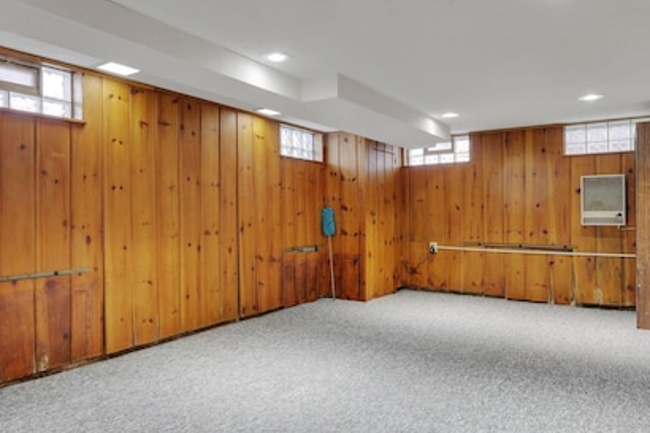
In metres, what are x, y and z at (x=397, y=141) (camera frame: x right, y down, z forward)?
(0.98, -1.05, 6.89)

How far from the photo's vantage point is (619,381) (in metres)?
3.90

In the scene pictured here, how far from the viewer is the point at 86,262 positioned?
12.9 ft

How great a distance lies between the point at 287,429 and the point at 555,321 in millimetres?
4245

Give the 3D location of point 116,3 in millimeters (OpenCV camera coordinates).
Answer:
(-1215, -1235, 2650)

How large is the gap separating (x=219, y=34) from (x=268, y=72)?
0.82 metres

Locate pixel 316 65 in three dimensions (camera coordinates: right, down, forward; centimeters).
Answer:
(-9, -124, 395)

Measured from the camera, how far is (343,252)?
7.23 metres

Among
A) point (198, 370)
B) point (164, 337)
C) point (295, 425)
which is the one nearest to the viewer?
point (295, 425)

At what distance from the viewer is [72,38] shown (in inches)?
106

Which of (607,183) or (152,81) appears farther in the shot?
(607,183)

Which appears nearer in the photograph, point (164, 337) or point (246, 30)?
point (246, 30)

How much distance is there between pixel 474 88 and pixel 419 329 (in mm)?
2582

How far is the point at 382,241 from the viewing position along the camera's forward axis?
7483mm

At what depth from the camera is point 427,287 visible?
315 inches

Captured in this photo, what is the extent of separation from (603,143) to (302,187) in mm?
4110

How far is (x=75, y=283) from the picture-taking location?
385 cm

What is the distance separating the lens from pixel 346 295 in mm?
7173

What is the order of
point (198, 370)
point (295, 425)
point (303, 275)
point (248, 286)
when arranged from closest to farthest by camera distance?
point (295, 425)
point (198, 370)
point (248, 286)
point (303, 275)

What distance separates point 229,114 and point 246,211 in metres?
1.18

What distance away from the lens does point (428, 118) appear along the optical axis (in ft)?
20.4

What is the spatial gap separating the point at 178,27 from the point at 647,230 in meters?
5.29
